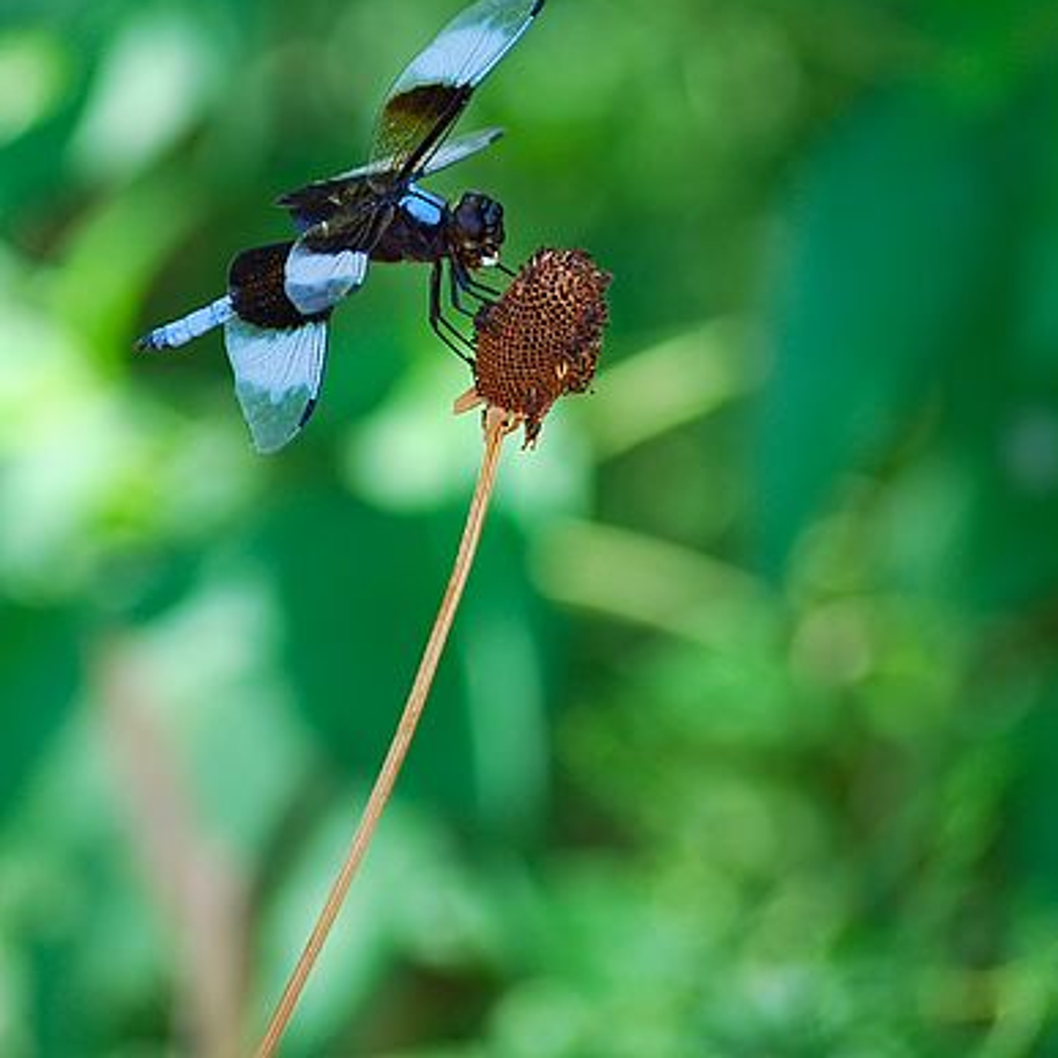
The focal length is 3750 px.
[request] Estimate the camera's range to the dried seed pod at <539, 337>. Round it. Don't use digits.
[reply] Thirty-eight centimetres
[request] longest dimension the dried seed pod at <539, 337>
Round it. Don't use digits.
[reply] Two centimetres
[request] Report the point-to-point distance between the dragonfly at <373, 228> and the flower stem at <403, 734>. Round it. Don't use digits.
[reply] Six centimetres
